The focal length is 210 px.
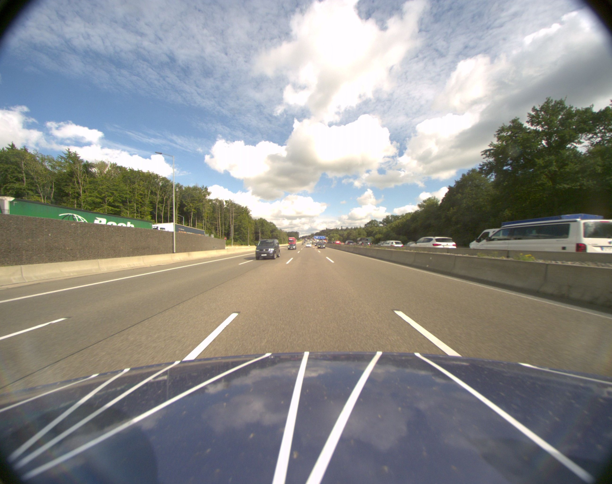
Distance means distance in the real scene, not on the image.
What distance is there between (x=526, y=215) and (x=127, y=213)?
106m

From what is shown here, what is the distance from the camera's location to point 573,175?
1203 inches

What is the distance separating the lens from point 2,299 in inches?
292

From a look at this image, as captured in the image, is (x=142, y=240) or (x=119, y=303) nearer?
(x=119, y=303)

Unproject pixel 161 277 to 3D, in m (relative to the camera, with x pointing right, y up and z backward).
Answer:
(-7.83, -1.78, -11.58)

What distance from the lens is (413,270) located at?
36.8 feet

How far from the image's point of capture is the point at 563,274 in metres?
5.32

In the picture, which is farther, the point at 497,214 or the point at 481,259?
the point at 497,214

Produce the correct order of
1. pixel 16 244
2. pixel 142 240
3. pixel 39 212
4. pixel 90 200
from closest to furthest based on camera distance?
pixel 16 244 < pixel 39 212 < pixel 142 240 < pixel 90 200

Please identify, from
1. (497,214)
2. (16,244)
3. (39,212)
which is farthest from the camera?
(497,214)

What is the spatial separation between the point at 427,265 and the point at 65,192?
372 ft

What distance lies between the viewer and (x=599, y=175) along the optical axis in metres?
32.6

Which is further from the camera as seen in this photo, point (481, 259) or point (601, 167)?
point (601, 167)

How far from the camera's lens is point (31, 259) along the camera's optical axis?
1293 cm

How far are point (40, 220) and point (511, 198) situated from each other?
206 feet

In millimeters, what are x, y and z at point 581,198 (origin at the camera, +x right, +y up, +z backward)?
(45734, 7552, -35809)

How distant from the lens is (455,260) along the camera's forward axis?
30.4ft

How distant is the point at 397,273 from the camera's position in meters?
10.6

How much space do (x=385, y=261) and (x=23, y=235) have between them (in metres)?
22.9

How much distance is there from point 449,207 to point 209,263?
6652 cm

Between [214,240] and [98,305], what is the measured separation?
124ft

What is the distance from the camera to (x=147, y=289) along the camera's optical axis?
28.1 ft

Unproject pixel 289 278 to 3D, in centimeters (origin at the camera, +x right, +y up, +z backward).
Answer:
(-82, -161, -1017)
